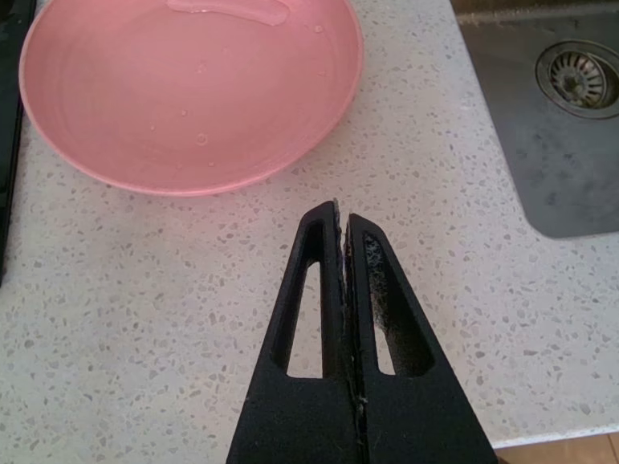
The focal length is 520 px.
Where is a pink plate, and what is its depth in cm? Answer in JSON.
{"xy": [193, 50], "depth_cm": 35.3}
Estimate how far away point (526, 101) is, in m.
0.59
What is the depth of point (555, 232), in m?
0.29
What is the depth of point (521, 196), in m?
0.30
